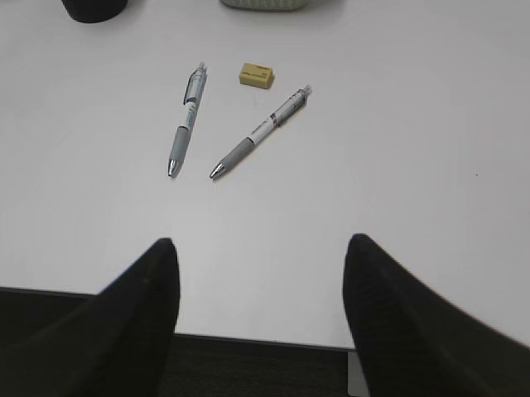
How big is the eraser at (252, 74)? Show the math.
True span ≈ 3.5 cm
Endpoints: (241, 72), (272, 79)
Span in the image = √((272 - 241)² + (79 - 72)²) = 32 px
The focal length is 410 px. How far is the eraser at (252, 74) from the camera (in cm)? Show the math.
Depth = focal length · true span / span in the image = 410 · 3.5 / 32 = 44.8 cm
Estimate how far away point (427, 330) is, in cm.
7.3
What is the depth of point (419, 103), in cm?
41.6
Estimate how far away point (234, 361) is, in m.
0.972
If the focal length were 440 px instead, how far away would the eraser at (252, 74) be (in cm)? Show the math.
Depth = focal length · true span / span in the image = 440 · 3.5 / 32 = 48.1 cm
